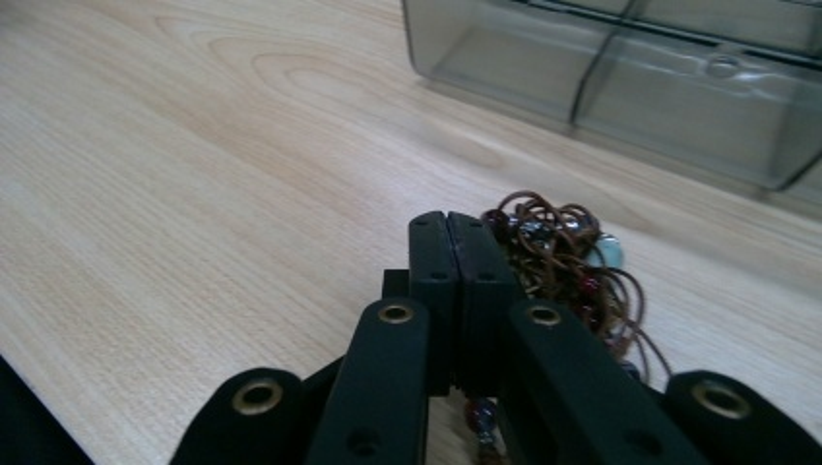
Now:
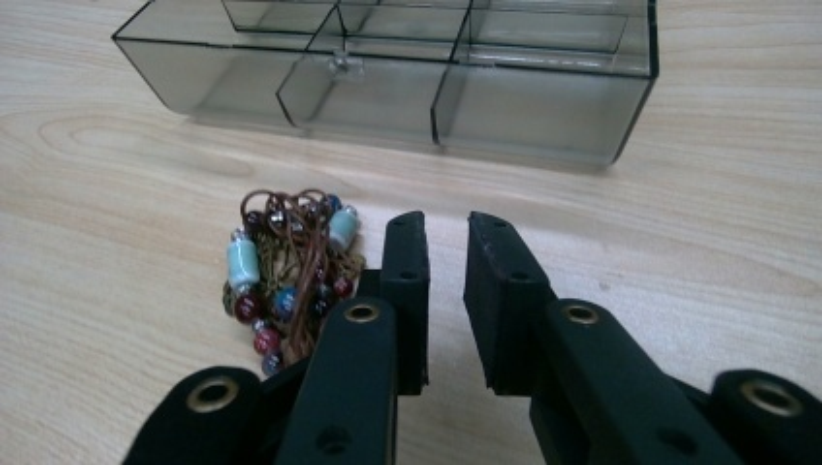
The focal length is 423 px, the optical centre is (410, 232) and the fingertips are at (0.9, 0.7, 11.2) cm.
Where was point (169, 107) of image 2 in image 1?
[413, 63]
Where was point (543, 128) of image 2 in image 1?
out of view
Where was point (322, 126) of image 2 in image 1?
[598, 128]
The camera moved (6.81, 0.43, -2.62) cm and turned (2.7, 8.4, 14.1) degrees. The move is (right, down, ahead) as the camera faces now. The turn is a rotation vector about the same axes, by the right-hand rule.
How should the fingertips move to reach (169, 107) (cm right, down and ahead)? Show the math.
Match in image 1: (413, 63)
Lens distortion: small
Corrected for the turn = (413, 63) rotated by (-2.7, -8.4, -14.1) degrees = (313, 95)
Parallax in x = 313 - 169 = 144 px
Pixels from centre = 313 - 410 = -97 px
Depth = (focal length * move right - pixels from centre * move ahead) / parallax = (423 * 6.81 - (-97) * (-2.62)) / 144 = (2880.63 - 254.14) / 144 = 2626.49 / 144 = 18.2 cm
Right of the camera = (x - centre x) * depth / focal length = (169 - 410) * 18.2 / 423 = -10.4 cm
Down from the camera = (y - centre y) * depth / focal length = (107 - 232) * 18.2 / 423 = -5.4 cm
From the fingertips = (right, down, depth) - fingertips = (-10.4, -5.4, 18.2) - (0.9, 0.7, 11.2) = (-11.3, -6.1, 7.0) cm
Is that point where the fingertips would close? no
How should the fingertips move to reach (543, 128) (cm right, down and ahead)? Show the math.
Match in image 1: out of view, so can't triangulate
Depth: about 13.6 cm
Right of the camera = (x - centre x) * depth / focal length = (543 - 410) * 13.6 / 423 = 4.3 cm
Down from the camera = (y - centre y) * depth / focal length = (128 - 232) * 13.6 / 423 = -3.3 cm
From the fingertips = (right, down, depth) - fingertips = (4.3, -3.3, 13.6) - (0.9, 0.7, 11.2) = (3.4, -4.0, 2.4) cm
Is that point where the fingertips would close? no
